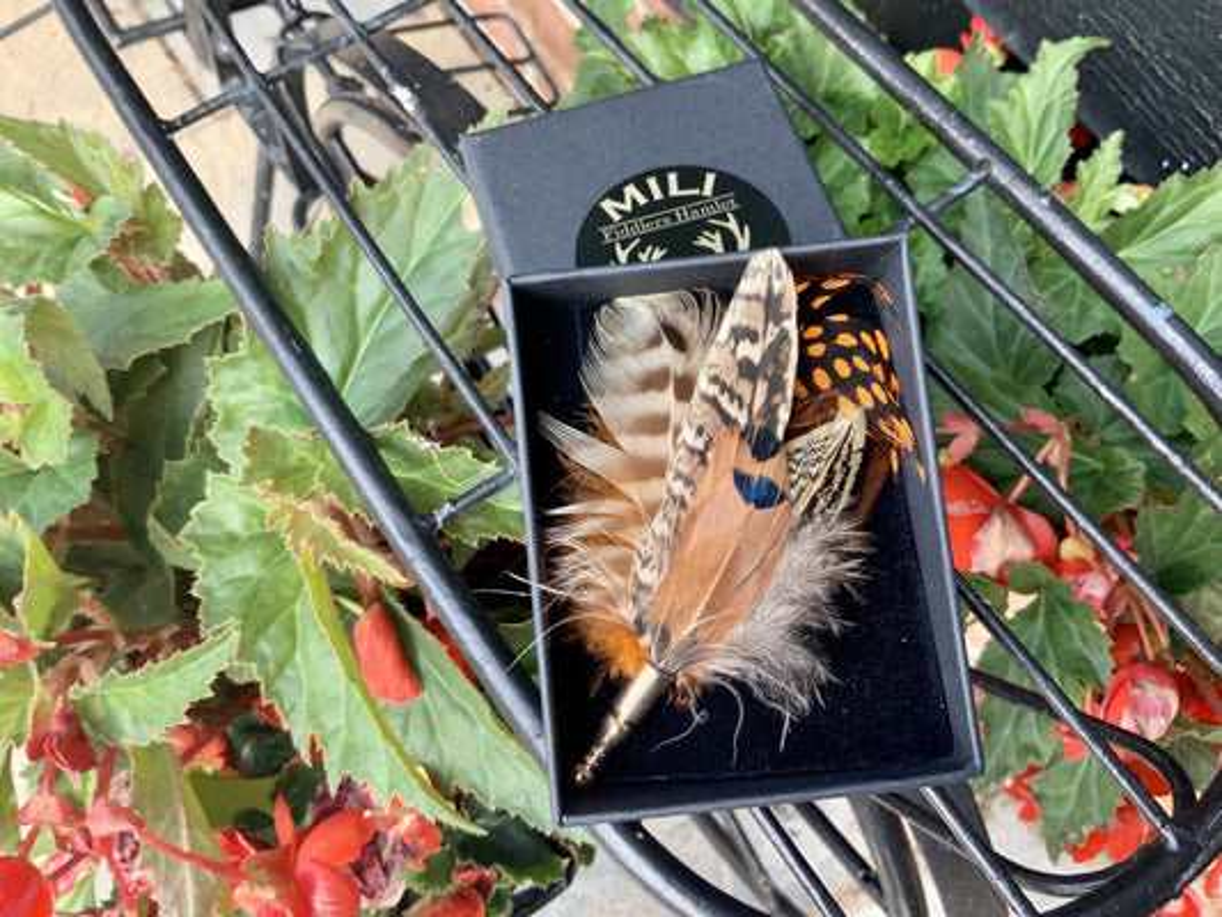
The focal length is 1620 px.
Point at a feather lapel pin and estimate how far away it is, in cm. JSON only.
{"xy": [718, 489], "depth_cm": 31.6}
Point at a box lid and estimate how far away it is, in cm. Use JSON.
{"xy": [647, 177], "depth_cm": 38.5}
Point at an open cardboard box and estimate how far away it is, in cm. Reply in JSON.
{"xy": [870, 659], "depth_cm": 32.5}
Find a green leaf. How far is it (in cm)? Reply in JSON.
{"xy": [299, 647], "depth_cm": 39.5}
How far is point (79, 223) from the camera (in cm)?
45.8
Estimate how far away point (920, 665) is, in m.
0.323
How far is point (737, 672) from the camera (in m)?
0.322
